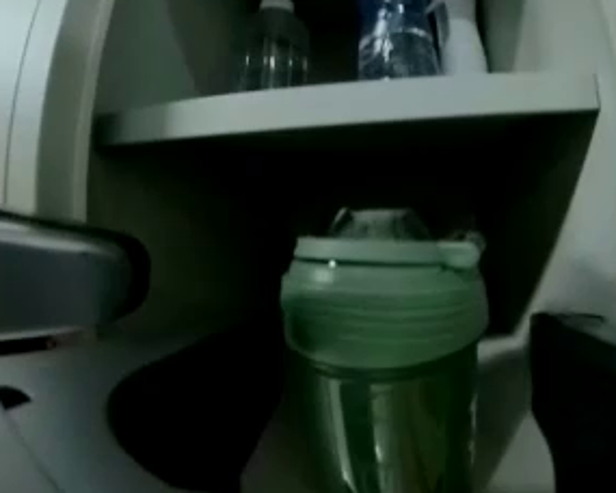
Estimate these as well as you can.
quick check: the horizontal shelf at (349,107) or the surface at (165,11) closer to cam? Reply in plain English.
The horizontal shelf at (349,107), I think.
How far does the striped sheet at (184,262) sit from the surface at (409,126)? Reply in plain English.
I can't spot any striped sheet.
